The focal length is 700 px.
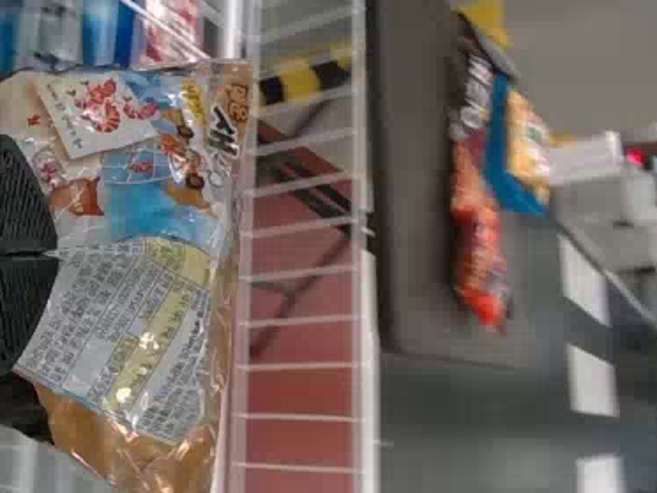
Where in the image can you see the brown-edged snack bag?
(140, 202)

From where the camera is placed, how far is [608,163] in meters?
2.482

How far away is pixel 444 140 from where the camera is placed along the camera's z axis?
4.505 ft

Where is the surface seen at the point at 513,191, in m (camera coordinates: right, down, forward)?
(0.399, -0.119, 1.542)

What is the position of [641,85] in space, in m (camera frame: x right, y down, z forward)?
(0.856, -0.442, 1.953)

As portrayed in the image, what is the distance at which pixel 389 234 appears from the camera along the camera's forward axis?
113.6 centimetres

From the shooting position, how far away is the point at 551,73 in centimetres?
191.3

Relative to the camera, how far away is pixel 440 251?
128.4cm

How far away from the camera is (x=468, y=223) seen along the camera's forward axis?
134.0 cm

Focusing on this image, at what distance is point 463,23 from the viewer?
156.1cm

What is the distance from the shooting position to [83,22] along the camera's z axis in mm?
401
